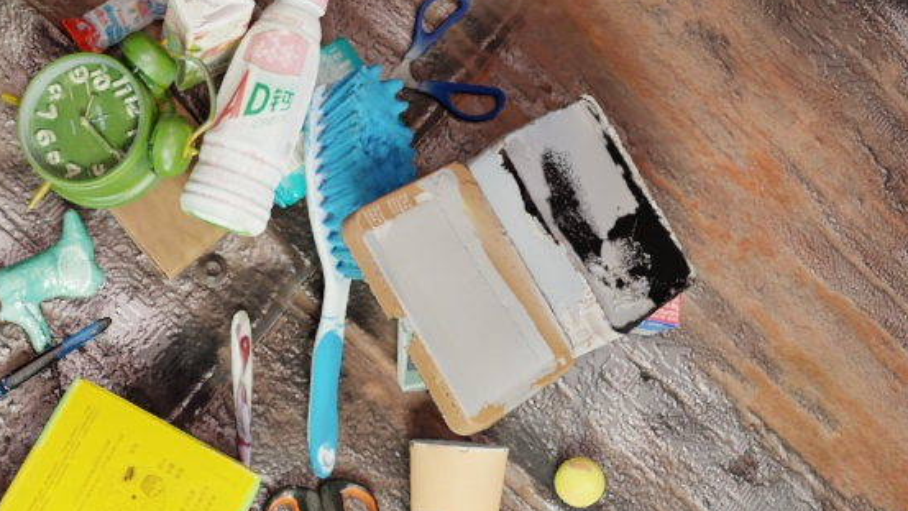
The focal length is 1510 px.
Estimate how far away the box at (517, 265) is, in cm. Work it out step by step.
Opposite edges: (402, 351), (658, 205)
True size across the line of sight ≈ 21.8 cm
Size in pixels = √((658 − 402)² + (351 − 205)²) = 295 px
Depth = focal length × true size ÷ size in pixels = 1510 × 21.8 ÷ 295 = 111.6 cm
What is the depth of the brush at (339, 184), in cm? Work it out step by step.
Opposite edges: (331, 85), (331, 473)
True size across the line of sight ≈ 29.6 cm
Size in pixels = 473 − 85 = 388 px
Depth = focal length × true size ÷ size in pixels = 1510 × 29.6 ÷ 388 = 115.2 cm
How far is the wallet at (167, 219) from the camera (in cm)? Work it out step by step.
Opposite edges: (144, 193), (195, 264)
True size across the line of sight ≈ 6.8 cm
Size in pixels = √((195 − 144)² + (264 − 193)²) = 87 px
Depth = focal length × true size ÷ size in pixels = 1510 × 6.8 ÷ 87 = 118.0 cm
